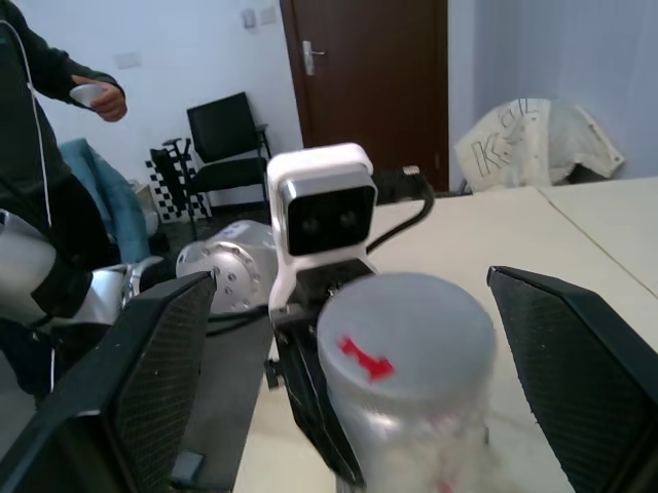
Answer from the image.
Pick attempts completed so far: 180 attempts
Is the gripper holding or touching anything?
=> Nothing clearly; a grey-lidded container is between its fingers
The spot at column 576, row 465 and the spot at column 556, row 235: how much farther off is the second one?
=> Approximately 485 mm.
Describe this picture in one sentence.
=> A robot gripper's dark fingers are on either side of a container with a grey lid at a pale table, with another robot arm, a person, a chair and a brown door behind.
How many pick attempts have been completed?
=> 180 pick attempts have been completed.
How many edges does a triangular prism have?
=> A triangular prism has nine edges.
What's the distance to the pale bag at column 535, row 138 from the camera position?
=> Somewhere near 1144 mm.
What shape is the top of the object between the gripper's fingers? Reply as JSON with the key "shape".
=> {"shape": "round"}
